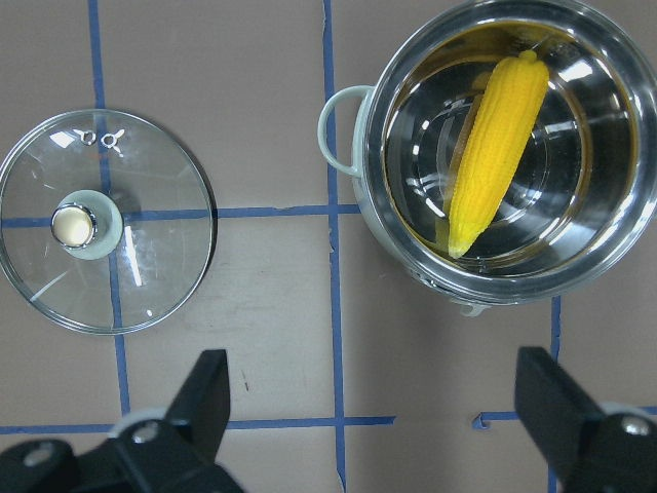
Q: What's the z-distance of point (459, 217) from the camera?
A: It's 41.3 cm away.
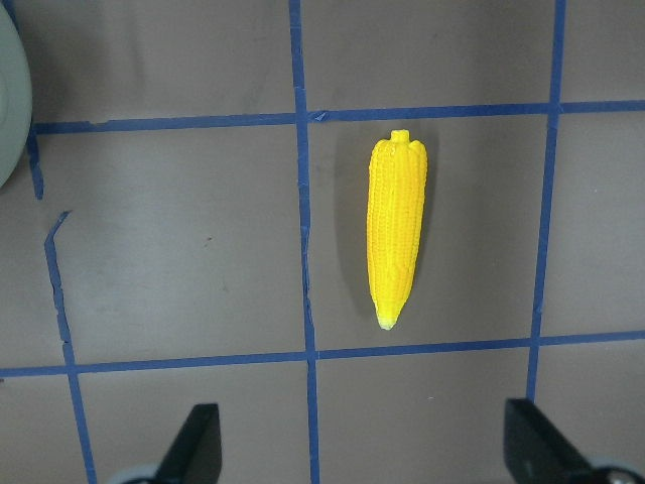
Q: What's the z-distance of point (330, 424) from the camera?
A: It's 50.8 cm away.
